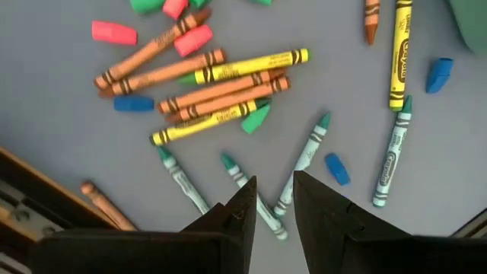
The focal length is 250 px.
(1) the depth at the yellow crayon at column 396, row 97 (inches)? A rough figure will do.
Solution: Maybe 7 inches.
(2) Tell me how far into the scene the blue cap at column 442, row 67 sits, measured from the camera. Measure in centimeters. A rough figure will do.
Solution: Roughly 17 centimeters from the viewpoint.
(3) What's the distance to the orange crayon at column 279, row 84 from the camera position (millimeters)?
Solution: That's 170 millimeters.
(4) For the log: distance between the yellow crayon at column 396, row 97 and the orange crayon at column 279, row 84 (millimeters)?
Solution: Close to 87 millimeters.
